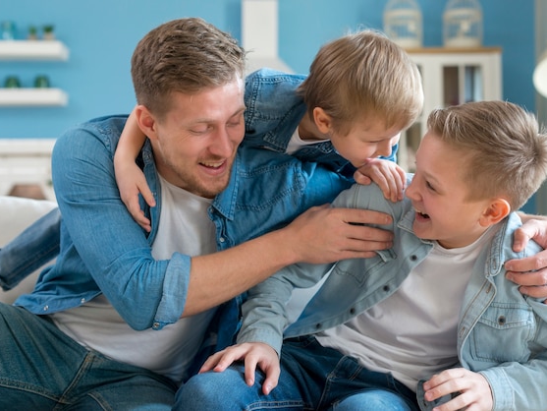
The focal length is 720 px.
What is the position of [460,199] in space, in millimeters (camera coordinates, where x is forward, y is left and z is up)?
(1292, -335, 11)

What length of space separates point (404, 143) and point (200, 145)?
3506 mm

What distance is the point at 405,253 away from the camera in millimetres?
1391

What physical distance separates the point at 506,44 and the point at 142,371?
442 centimetres

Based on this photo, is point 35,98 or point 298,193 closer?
point 298,193

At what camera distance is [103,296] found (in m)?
1.58

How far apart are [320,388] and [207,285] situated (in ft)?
0.97

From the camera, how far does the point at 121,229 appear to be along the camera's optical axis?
4.58 ft

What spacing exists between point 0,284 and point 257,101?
78 cm

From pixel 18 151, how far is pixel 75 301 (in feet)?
12.3

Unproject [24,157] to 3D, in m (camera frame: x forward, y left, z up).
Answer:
(5.02, 1.72, 0.33)

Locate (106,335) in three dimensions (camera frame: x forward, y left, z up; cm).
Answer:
(157, 36, -28)

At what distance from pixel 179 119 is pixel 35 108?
13.7 feet

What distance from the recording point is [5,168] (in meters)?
4.98

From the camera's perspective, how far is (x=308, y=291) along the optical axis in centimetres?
183

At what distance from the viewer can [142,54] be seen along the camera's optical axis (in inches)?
57.5

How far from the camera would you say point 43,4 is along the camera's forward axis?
5.28m

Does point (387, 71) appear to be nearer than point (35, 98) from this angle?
Yes

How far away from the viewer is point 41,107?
17.3 feet

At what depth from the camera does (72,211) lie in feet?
4.72
